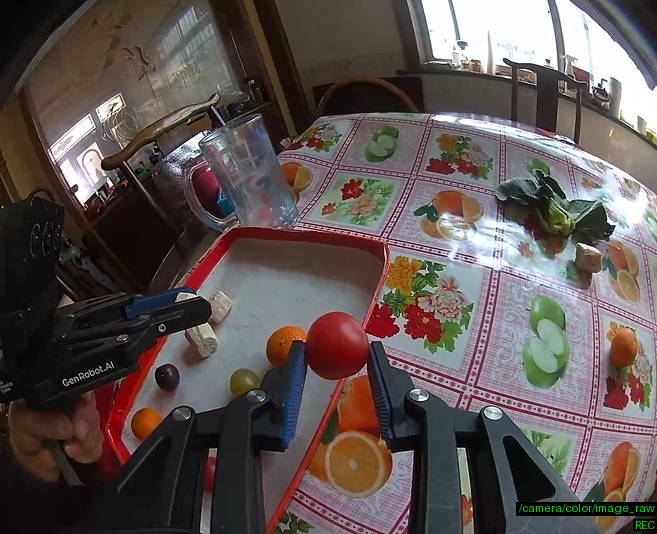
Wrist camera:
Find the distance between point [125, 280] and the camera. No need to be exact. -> 913 mm
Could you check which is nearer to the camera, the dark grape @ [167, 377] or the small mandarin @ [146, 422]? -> the small mandarin
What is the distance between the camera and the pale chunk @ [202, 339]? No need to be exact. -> 206 mm
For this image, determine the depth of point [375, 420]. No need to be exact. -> 156 mm
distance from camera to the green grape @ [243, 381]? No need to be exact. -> 173 mm
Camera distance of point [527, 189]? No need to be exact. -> 241 mm
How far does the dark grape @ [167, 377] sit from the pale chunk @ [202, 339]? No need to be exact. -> 56 mm
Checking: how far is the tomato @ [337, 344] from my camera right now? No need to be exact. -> 110 mm
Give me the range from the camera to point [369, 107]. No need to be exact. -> 1364 mm
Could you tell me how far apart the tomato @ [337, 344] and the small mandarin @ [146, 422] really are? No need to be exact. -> 200 mm
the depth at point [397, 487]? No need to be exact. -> 120 mm
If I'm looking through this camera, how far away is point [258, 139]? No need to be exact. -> 234 mm
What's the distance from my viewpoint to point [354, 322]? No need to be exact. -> 119 mm
